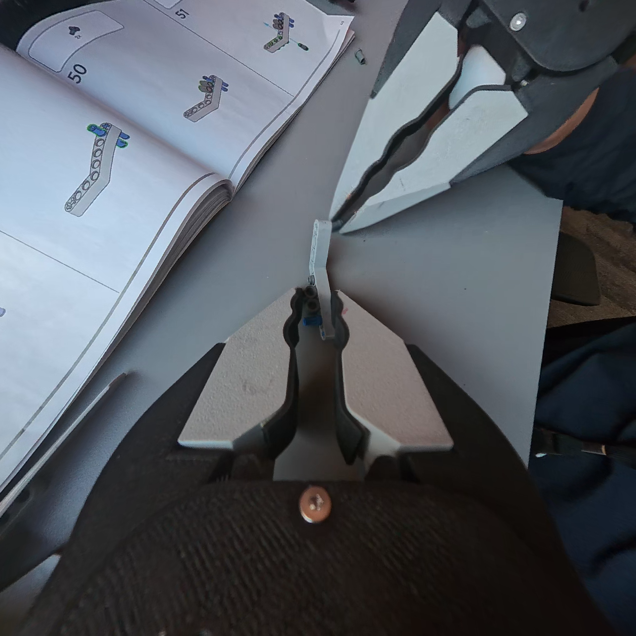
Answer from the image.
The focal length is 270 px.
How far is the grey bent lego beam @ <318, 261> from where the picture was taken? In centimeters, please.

15.2 centimeters

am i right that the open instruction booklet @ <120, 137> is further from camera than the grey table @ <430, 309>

Nope

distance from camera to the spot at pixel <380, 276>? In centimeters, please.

17.3 centimeters

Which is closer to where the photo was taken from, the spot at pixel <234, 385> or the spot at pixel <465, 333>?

The spot at pixel <234, 385>

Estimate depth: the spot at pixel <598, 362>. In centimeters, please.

25.0 centimeters

